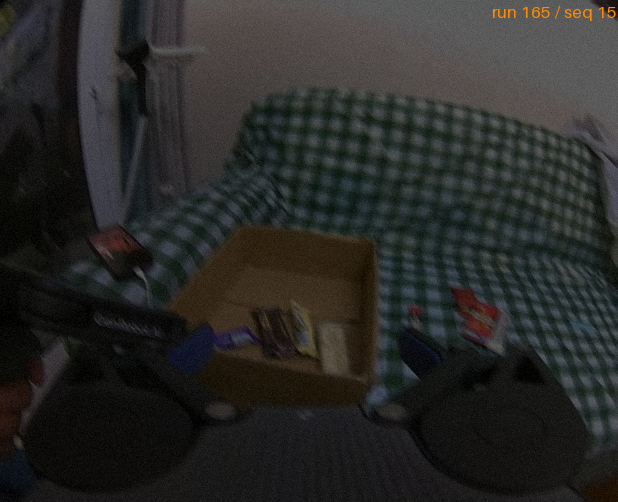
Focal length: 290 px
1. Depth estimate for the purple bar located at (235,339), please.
421 millimeters
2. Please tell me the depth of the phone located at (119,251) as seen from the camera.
398 millimeters
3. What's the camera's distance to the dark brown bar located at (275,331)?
449 millimeters
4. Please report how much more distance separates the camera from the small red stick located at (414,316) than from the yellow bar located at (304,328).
104 millimeters
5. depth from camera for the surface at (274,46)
827 millimeters
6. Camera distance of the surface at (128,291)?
363 millimeters
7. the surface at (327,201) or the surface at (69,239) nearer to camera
The surface at (327,201)
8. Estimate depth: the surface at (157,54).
602 millimeters
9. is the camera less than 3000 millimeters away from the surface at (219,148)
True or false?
True
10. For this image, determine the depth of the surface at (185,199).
632 millimeters
